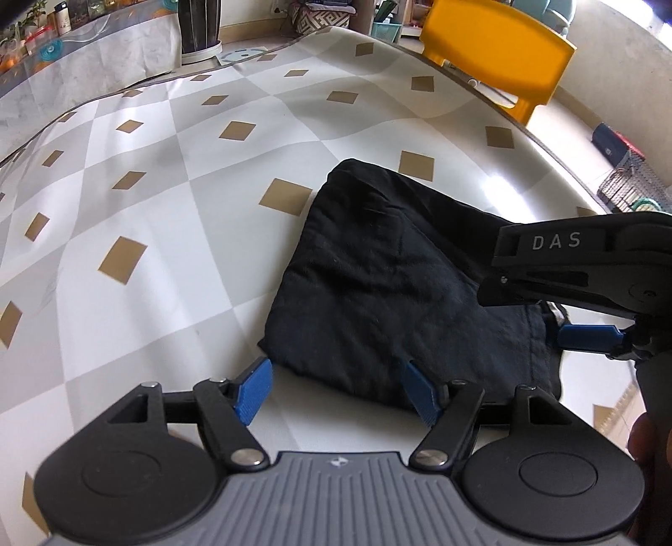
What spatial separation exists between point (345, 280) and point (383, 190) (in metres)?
0.099

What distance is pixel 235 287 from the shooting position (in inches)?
9.61

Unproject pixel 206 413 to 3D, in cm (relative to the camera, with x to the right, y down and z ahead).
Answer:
(-3.6, 3.4, 7.7)

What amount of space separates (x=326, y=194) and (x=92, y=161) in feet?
1.377

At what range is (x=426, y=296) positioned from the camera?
0.793 feet

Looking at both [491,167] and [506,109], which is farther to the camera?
[506,109]

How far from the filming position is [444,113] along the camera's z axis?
16.95 inches

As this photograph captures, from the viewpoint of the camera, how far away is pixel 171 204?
281mm

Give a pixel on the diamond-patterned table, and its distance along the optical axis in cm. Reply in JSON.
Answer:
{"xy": [176, 234], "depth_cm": 26.3}

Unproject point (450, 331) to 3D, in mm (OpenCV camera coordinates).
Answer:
(84, 30, 225)

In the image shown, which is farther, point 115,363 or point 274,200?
point 274,200

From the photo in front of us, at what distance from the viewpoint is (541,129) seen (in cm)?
116.0

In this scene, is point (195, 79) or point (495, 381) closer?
point (495, 381)

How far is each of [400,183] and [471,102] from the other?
1.005 ft

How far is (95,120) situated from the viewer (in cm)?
41.5

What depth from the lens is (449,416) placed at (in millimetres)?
77

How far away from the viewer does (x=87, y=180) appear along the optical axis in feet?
1.120

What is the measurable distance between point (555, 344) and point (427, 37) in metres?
0.592
